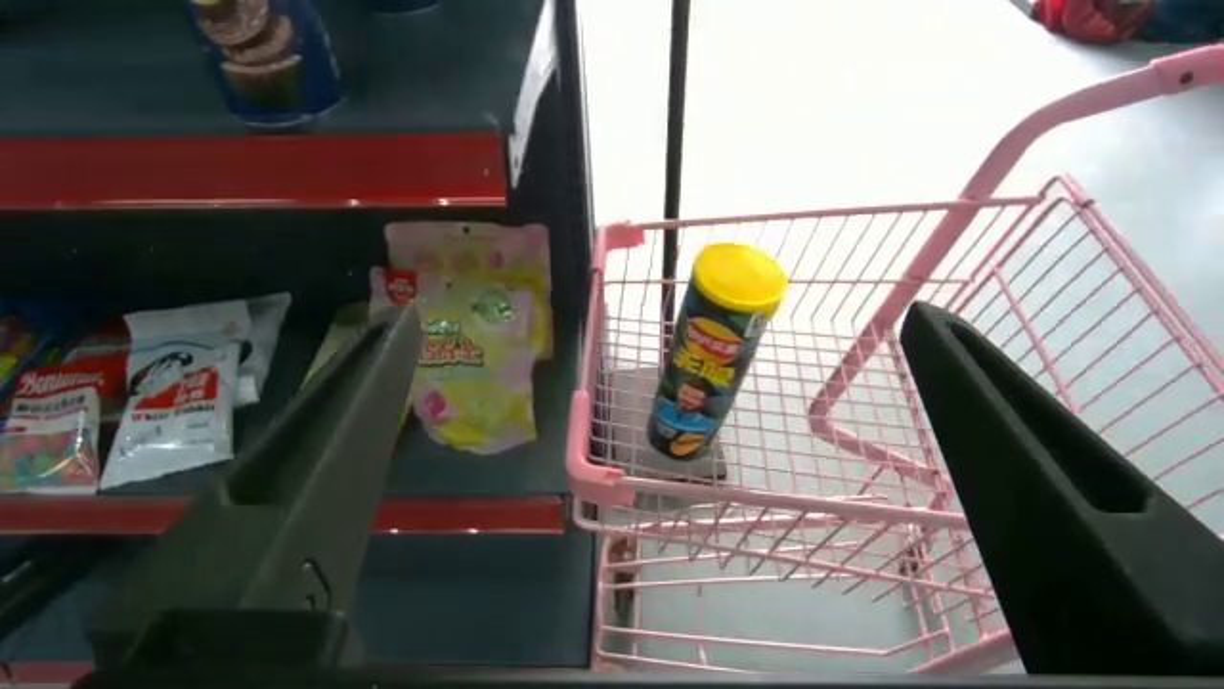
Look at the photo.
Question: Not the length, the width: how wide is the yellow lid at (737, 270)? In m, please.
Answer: 0.064m.

